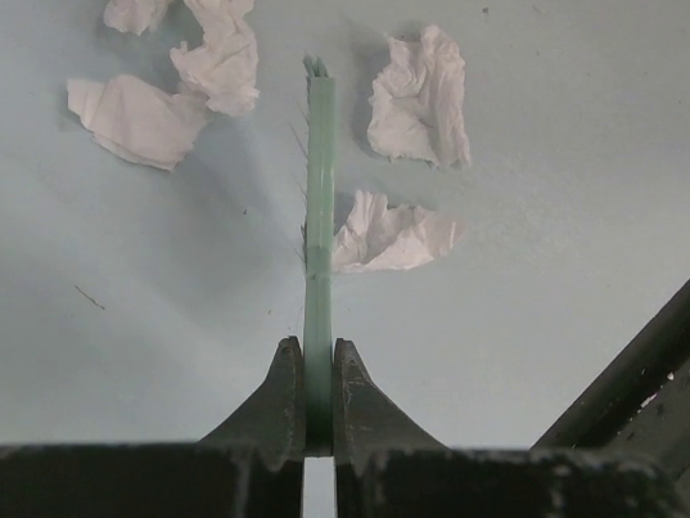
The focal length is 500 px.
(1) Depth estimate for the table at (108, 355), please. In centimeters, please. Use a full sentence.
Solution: Looking through the camera, the table at (108, 355) is about 34.8 centimeters away.
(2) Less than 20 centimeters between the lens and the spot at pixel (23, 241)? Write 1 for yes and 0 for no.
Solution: 0
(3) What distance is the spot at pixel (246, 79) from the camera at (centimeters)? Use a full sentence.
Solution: The spot at pixel (246, 79) has a depth from the camera of 34.6 centimeters.
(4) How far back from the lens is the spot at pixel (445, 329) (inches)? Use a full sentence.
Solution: From where the picture was taken, the spot at pixel (445, 329) is about 14.6 inches away.
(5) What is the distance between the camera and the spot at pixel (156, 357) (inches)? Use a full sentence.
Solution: The spot at pixel (156, 357) lies at roughly 13.8 inches from the camera.
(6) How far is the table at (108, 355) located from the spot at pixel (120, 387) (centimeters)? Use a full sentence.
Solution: In the real scene, the table at (108, 355) and the spot at pixel (120, 387) are separated by 2.5 centimeters, point to point.
